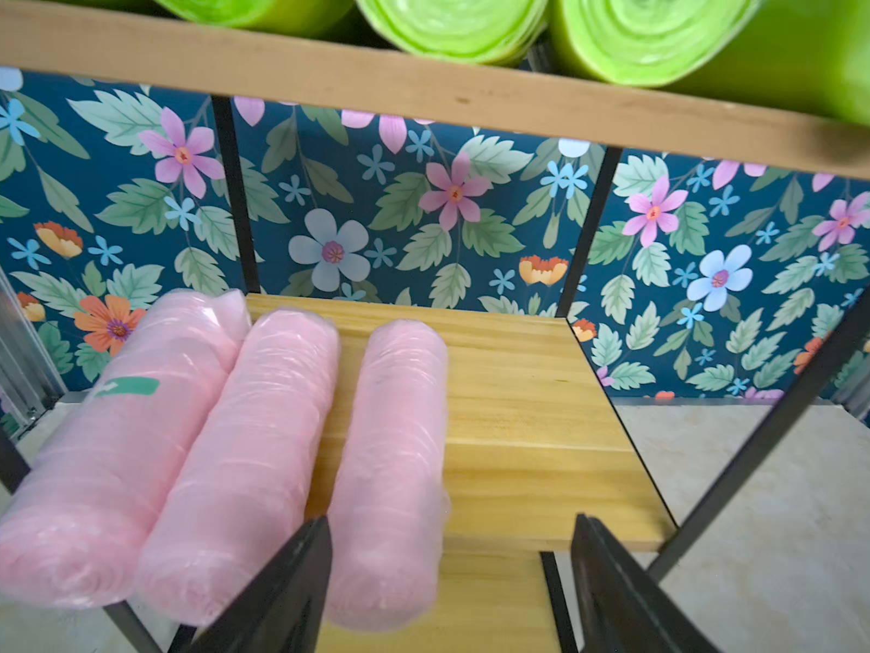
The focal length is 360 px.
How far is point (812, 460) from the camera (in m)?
0.501
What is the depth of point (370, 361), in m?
0.200
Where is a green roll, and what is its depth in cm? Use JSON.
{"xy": [622, 42], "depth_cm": 8.6}
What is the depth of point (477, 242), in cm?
42.5
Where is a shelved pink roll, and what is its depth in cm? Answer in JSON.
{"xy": [390, 501], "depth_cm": 13.1}
